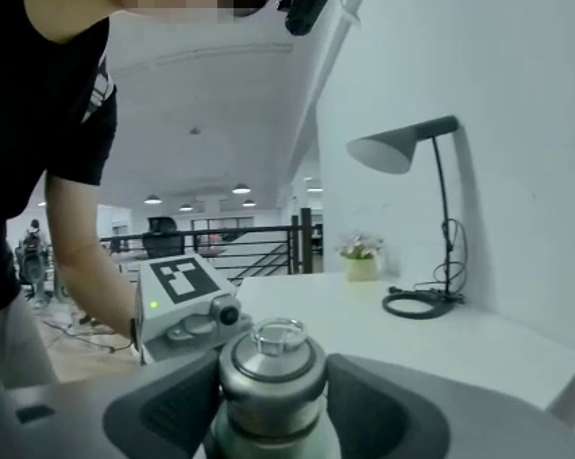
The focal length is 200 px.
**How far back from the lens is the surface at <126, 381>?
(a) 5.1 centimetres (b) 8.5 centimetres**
(a) 5.1 centimetres

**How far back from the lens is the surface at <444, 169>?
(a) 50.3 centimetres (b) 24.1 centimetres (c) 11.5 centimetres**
(a) 50.3 centimetres

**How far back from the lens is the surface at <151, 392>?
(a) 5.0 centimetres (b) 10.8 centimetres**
(a) 5.0 centimetres

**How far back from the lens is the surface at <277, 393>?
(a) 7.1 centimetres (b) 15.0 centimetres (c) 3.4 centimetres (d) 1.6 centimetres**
(a) 7.1 centimetres

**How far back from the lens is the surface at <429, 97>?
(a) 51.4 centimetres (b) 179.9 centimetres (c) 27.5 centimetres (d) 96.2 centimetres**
(a) 51.4 centimetres

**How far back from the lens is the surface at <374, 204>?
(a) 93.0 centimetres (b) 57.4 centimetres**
(a) 93.0 centimetres

